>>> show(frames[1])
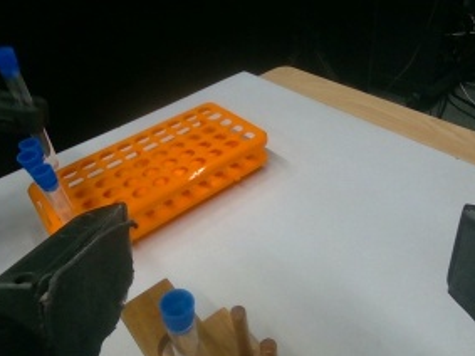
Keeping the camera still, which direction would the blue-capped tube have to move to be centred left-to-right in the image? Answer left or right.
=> Right.
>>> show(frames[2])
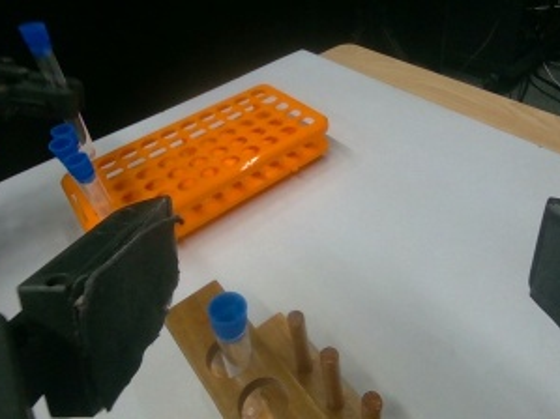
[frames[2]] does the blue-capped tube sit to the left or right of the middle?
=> Left.
